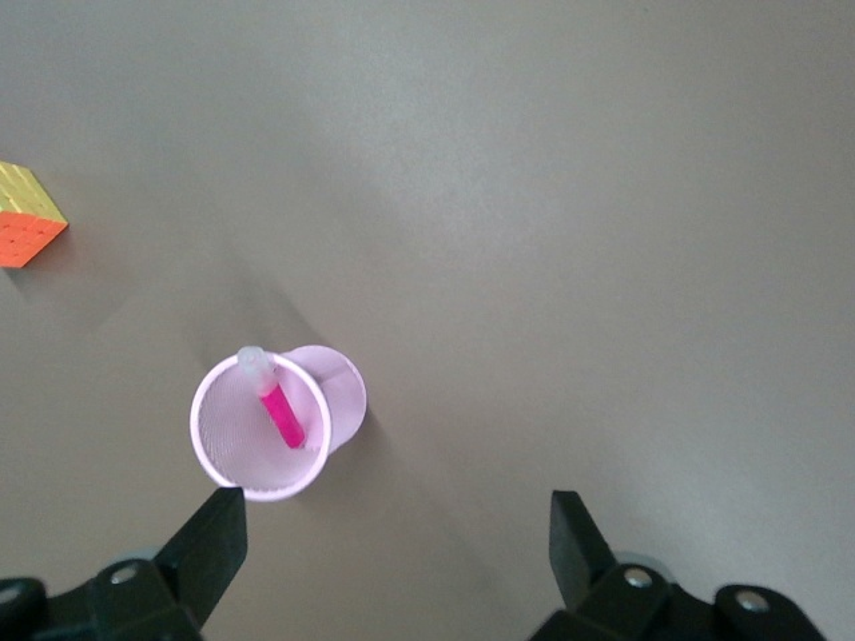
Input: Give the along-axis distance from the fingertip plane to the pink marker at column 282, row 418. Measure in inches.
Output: Estimated 7.3 inches.
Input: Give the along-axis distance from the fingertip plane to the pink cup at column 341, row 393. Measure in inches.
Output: Estimated 7.4 inches.
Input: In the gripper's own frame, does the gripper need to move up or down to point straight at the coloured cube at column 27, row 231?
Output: You'd move up.
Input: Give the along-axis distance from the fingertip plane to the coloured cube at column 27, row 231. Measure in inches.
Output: Estimated 9.7 inches.
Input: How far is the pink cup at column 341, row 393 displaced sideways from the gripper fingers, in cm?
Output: Close to 5.1 centimetres left.
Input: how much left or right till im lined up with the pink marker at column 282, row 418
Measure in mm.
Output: Should be 91 millimetres left.
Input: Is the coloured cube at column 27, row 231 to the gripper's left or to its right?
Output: I'd say left.
